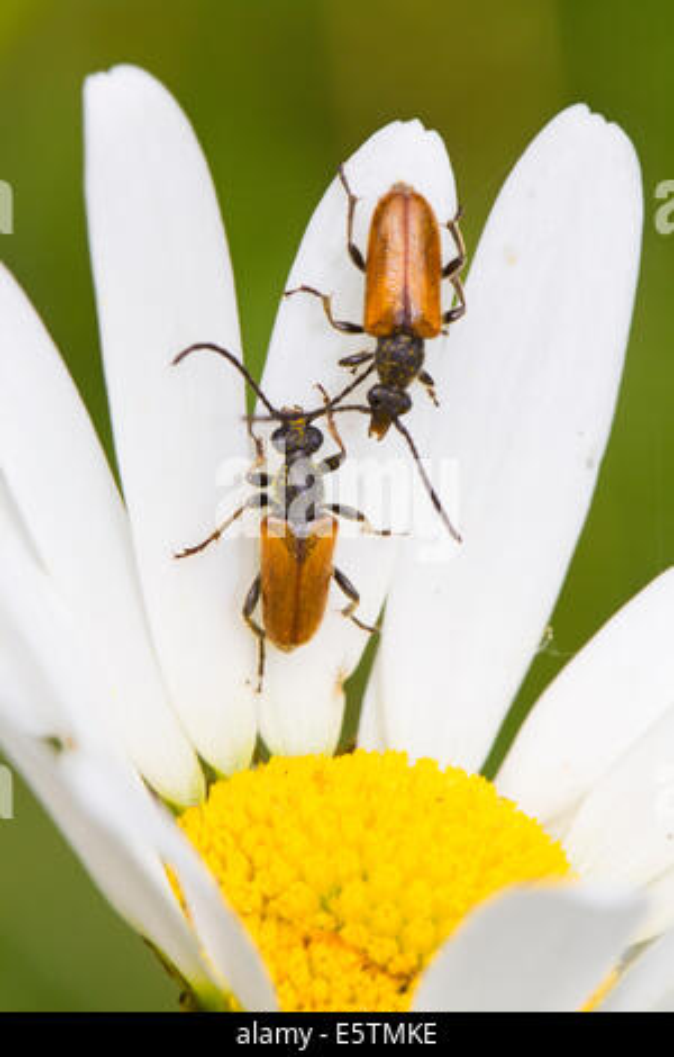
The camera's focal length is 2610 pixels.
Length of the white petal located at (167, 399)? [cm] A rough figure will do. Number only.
2
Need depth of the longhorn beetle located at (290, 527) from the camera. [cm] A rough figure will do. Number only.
8
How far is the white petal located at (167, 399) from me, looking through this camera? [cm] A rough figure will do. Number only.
8
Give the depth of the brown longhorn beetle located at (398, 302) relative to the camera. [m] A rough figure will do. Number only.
0.08
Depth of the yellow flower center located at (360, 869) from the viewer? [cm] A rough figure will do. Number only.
7
